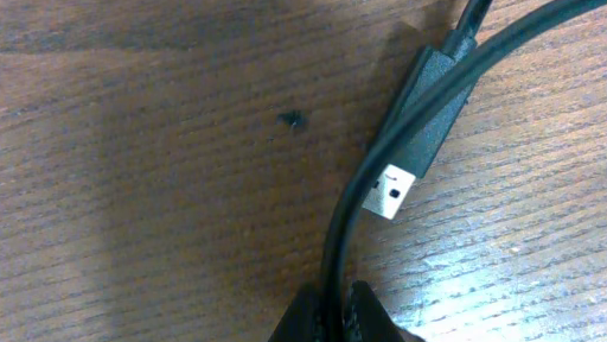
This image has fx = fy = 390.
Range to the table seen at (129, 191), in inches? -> 3.8 in.
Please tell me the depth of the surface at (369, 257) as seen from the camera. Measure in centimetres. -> 9.7 cm.
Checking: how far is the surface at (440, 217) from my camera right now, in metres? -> 0.096 m.
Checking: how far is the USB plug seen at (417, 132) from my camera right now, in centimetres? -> 8.5 cm.
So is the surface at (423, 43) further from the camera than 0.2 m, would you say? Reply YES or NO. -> NO.
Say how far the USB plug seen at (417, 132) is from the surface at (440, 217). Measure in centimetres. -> 2.5 cm.
